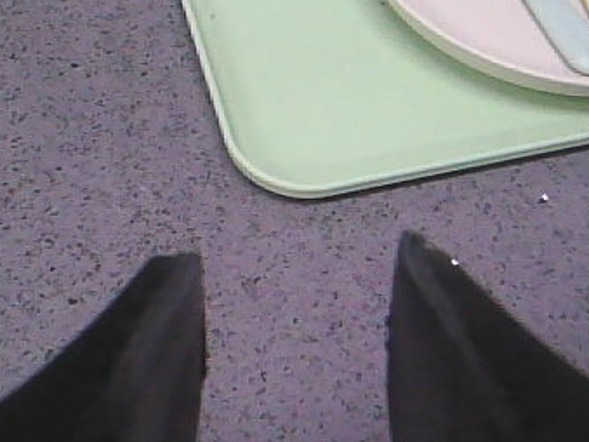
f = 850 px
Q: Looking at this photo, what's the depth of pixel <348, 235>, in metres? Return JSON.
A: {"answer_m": 0.344}
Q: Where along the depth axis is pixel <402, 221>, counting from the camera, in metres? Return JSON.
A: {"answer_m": 0.350}
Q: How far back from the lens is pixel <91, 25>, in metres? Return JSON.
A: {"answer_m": 0.397}
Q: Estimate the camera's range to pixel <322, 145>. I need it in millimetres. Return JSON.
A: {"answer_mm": 366}
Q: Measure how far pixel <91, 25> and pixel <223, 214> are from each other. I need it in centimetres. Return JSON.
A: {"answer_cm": 12.5}
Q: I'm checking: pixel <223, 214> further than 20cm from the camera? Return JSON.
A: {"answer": true}
